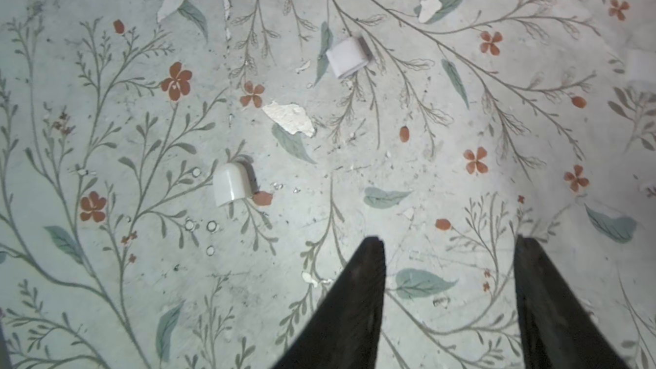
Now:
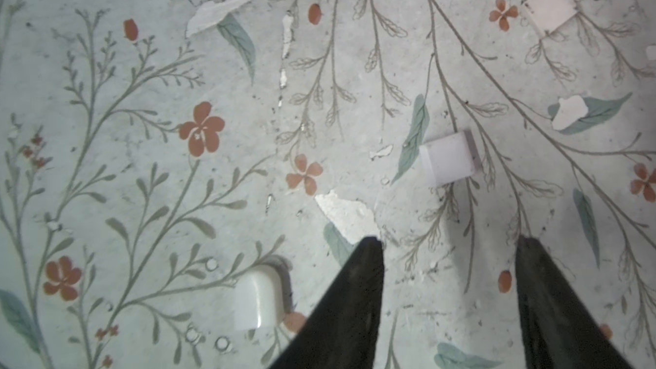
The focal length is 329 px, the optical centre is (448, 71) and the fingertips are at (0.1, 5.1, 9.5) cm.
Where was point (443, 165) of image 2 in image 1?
[342, 61]
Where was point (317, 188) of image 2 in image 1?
[263, 101]
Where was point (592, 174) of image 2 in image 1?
[452, 46]
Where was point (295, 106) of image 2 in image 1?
[239, 50]
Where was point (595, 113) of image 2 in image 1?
[446, 5]
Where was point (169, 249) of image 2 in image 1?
[165, 169]
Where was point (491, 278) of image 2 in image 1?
[394, 134]
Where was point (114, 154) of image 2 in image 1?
[118, 113]
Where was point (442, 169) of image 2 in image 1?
[342, 64]
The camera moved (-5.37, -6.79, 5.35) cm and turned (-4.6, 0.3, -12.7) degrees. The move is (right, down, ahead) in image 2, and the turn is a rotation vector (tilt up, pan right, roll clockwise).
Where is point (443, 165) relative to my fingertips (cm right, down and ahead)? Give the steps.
Match in image 1: (342, 61)
Lens distortion: small
With the camera's turn undone = (342, 61) rotated by (4.6, -0.3, 12.7) degrees = (347, 11)
Shift in y = 11 - 165 = -154 px
Pixels from centre = 11 - 71 = -60 px
Depth = (focal length * move down - pixels from centre * move ahead) / shift = (329 * (-6.79) - (-60) * 5.35) / (-154) = (-2233.91 - (-321)) / (-154) = -1912.91 / (-154) = 12.4 cm
Right of the camera ≈ -0.2 cm
Down from the camera ≈ 3.3 cm
Offset = (right, down, depth) - fingertips = (-0.2, 3.3, 12.4) - (0.1, 5.1, 9.5) = (-0.3, -1.8, 2.9) cm
Between the fingers? no
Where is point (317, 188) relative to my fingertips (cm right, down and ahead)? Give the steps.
Match in image 1: (263, 101)
Lens distortion: small
With the camera's turn undone = (263, 101) rotated by (4.6, -0.3, 12.7) degrees = (261, 33)
Shift in y = 33 - 188 = -155 px
Pixels from centre = 33 - 71 = -38 px
Depth = (focal length * move down - pixels from centre * move ahead) / shift = (329 * (-6.79) - (-38) * 5.35) / (-155) = (-2233.91 - (-203.3)) / (-155) = -2030.61 / (-155) = 13.1 cm
Right of the camera ≈ -5.2 cm
Down from the camera ≈ 4.3 cm
Offset = (right, down, depth) - fingertips = (-5.2, 4.3, 13.1) - (0.1, 5.1, 9.5) = (-5.3, -0.8, 3.6) cm
Between the fingers? no
